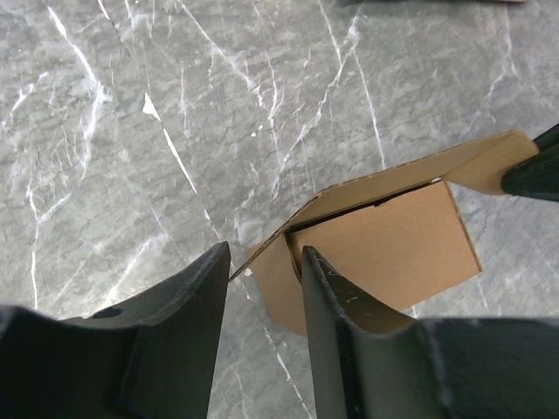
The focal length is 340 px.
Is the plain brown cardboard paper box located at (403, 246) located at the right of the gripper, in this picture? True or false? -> true
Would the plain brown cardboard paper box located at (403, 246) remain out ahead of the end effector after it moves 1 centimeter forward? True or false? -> true
